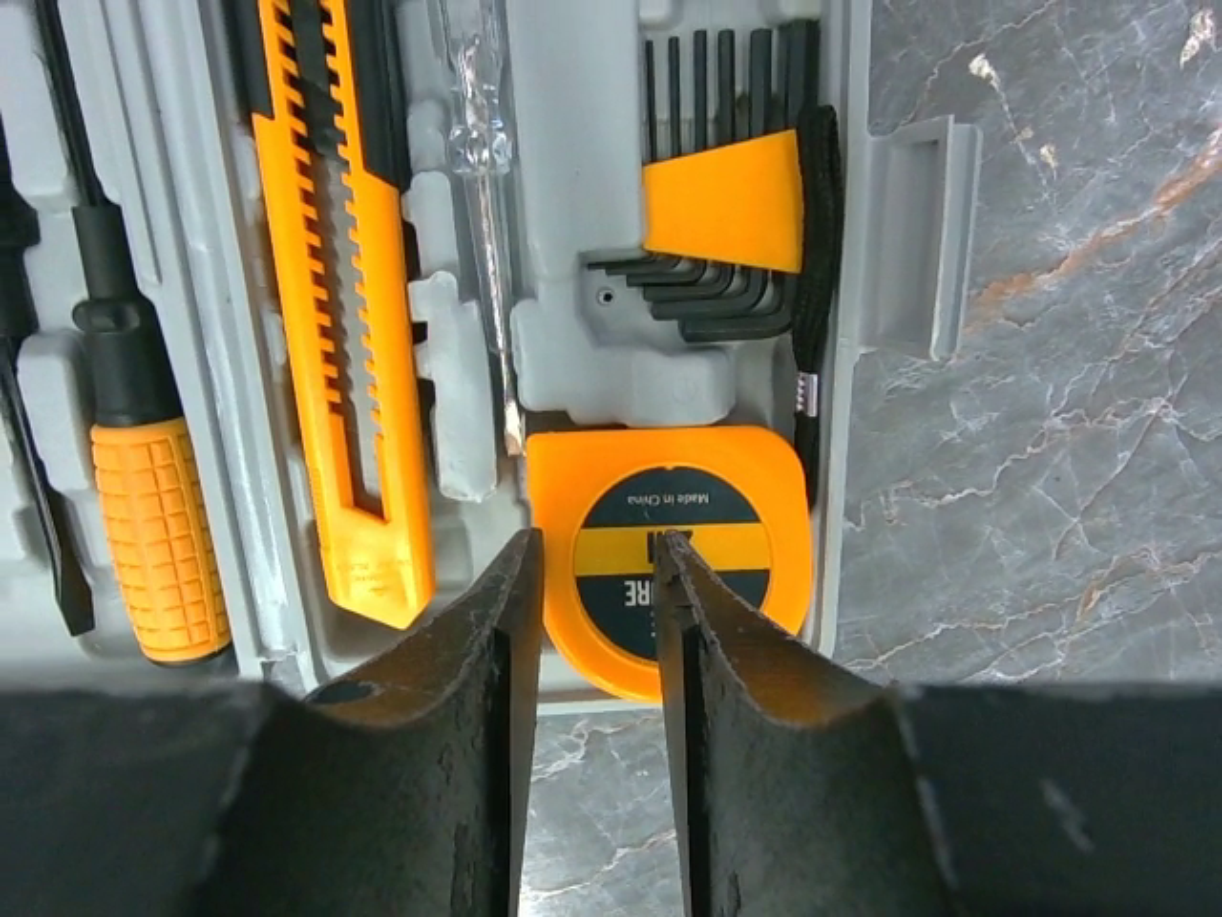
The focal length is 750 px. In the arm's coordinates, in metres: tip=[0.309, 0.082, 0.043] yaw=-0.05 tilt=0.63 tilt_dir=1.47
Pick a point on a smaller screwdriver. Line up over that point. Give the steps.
Smaller screwdriver: at (73, 600)
Where the gripper would land: (596, 542)
Gap right in the picture ≈ -0.116 m
Gap up in the picture ≈ -0.017 m
Picture right, in the arm's axes = (cos(yaw), sin(yaw)) = (cos(-0.05), sin(-0.05)) = (0.999, -0.050)
Picture up, in the arm's axes = (-sin(yaw), cos(yaw)) = (0.050, 0.999)
Move = gap right * picture right + gap up * picture up = -0.116 * (0.999, -0.050) + (-0.017) * (0.050, 0.999) = (-0.117, -0.011) m
Target = tip + move = (0.309, 0.082) + (-0.117, -0.011) = (0.192, 0.071) m
Distance to move = sqrt((-0.117)^2 + (-0.011)^2) = 0.118 m
Lined up to begin with (within 0.02 m)? 0.118 >= 0.02, so no
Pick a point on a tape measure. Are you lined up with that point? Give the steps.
Tape measure: at (722, 486)
Where the gripper would land: (596, 542)
Gap right in the picture ≈ 0.026 m
Gap up in the picture ≈ 0.011 m
Picture right, in the arm's axes = (cos(yaw), sin(yaw)) = (cos(-0.05), sin(-0.05)) = (0.999, -0.050)
Picture up, in the arm's axes = (-sin(yaw), cos(yaw)) = (0.050, 0.999)
Move = gap right * picture right + gap up * picture up = 0.026 * (0.999, -0.050) + 0.011 * (0.050, 0.999) = (0.027, 0.010) m
Target = tip + move = (0.309, 0.082) + (0.027, 0.010) = (0.336, 0.092) m
Distance to move = sqrt(0.027^2 + 0.010^2) = 0.029 m
Lined up (within 0.02 m)? 0.029 >= 0.02, so no
